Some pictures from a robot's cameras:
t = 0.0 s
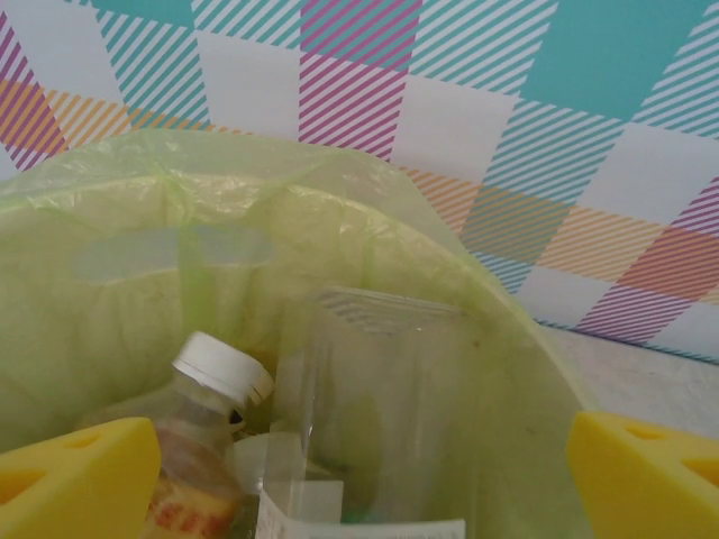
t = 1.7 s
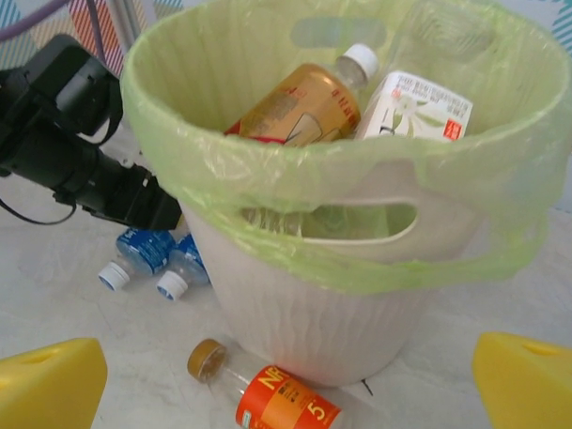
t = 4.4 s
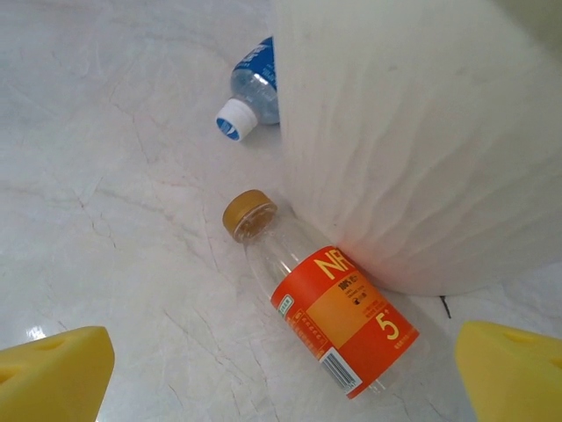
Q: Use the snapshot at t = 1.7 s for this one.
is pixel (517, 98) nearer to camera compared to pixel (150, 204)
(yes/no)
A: yes
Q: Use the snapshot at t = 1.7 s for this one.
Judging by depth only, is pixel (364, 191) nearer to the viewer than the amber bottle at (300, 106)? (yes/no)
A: yes
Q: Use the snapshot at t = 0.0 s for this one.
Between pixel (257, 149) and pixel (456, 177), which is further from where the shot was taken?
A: pixel (456, 177)
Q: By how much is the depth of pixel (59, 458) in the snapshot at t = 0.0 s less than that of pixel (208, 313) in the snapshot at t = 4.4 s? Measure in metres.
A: 0.18m
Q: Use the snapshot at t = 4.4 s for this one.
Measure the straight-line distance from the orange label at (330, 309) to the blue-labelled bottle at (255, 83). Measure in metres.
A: about 0.19m
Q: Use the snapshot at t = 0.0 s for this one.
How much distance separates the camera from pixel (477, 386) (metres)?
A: about 0.18m
